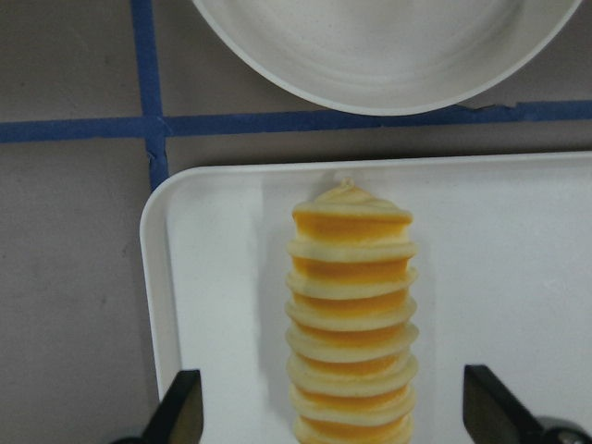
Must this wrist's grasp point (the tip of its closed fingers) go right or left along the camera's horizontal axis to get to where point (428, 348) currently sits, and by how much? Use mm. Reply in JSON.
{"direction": "right", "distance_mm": 63}

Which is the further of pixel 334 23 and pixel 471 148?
pixel 471 148

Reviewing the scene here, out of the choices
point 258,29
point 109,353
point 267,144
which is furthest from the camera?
point 109,353

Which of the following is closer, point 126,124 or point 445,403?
point 126,124

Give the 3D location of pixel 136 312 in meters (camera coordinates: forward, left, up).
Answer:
(0.237, 0.092, -0.052)

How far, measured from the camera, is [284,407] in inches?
9.91

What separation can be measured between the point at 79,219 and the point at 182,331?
8.1 cm

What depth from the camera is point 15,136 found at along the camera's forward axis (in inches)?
8.38

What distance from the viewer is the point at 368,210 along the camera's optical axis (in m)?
0.19

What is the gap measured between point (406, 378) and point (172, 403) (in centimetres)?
12.9

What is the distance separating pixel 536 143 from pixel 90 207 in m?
0.24

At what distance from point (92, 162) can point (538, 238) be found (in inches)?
9.53

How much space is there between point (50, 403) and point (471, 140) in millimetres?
279

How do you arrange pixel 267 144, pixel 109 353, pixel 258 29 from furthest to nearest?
pixel 109 353 → pixel 267 144 → pixel 258 29

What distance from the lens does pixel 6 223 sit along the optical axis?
222 millimetres

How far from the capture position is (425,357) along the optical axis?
24.9cm

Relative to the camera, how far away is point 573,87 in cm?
22.1

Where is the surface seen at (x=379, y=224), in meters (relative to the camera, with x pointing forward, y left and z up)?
(0.193, -0.035, -0.002)

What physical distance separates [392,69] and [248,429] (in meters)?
0.22

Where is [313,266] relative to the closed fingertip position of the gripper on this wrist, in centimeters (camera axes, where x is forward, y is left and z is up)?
(3.7, 0.6, 3.8)

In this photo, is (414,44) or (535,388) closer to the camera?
(414,44)

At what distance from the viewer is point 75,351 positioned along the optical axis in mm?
240

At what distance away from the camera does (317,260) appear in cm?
19.5

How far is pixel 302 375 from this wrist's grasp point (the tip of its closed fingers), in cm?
5.7

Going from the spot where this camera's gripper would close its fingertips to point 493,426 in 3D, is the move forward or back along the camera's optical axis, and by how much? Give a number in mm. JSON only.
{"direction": "back", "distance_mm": 37}

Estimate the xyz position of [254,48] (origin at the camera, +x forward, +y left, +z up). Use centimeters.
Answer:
(19.0, 2.1, 7.6)

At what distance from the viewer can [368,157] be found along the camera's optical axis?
224mm
